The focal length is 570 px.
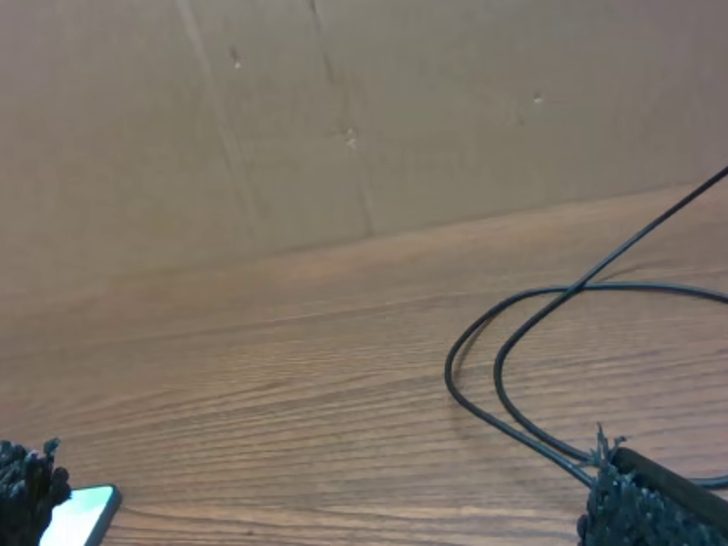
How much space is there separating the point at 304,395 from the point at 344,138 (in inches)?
11.84

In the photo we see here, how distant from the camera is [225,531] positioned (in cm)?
32.9

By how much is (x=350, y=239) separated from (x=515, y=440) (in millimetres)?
369

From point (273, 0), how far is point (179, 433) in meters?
0.420

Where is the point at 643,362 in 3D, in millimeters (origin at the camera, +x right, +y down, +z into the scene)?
(176, 56, 367)

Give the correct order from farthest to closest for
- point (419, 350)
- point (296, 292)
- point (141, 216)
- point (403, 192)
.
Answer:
1. point (141, 216)
2. point (403, 192)
3. point (296, 292)
4. point (419, 350)

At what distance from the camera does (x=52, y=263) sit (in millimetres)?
764

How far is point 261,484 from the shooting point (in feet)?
1.161

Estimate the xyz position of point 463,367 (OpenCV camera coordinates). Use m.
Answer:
(0.070, 0.067, 0.406)

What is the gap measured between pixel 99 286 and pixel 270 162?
1.039ft

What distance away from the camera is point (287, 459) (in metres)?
0.369

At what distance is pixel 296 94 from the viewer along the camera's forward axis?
594 mm

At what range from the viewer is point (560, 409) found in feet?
1.144

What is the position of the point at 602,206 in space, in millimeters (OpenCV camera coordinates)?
(234, -66, 571)

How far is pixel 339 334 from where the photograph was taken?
0.486 metres

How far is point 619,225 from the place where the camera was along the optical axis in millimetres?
527

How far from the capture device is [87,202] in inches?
27.79

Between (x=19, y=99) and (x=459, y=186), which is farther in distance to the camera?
(x=19, y=99)

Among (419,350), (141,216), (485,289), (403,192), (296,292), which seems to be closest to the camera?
(419,350)

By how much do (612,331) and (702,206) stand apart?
7.99 inches

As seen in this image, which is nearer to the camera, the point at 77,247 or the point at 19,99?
the point at 19,99

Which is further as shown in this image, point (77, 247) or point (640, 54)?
point (77, 247)

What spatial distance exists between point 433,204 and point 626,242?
217mm
